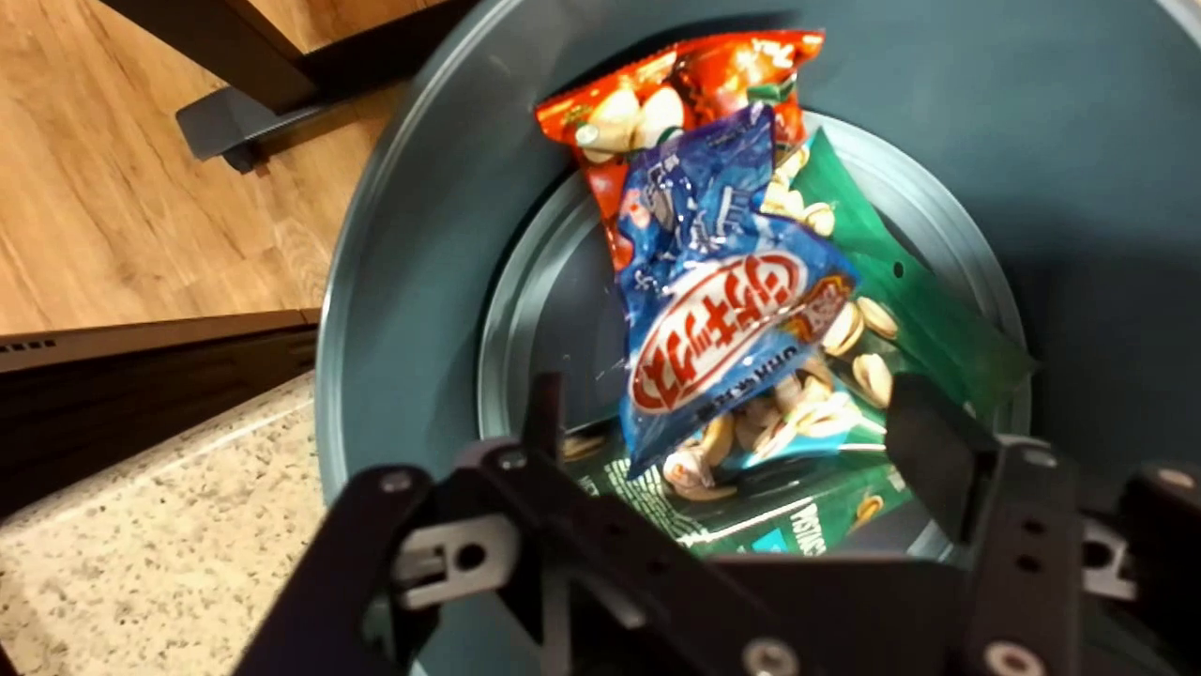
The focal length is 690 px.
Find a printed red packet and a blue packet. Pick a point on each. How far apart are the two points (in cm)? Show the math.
Printed red packet: at (673, 92), depth ≈ 23.5 cm
Blue packet: at (736, 284), depth ≈ 22.6 cm
Gap in the image plane ≈ 6.9 cm
Depth gap = 23.5 - 22.6 = 0.9 cm
Straight-line distance = √(gap in the image plane² + depth gap²) = √(6.9² + 0.9²) = 7.0 cm
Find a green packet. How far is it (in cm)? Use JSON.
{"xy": [802, 500], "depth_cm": 24.2}
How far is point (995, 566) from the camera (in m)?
0.086
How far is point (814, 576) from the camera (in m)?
0.094
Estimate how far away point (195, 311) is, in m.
1.112
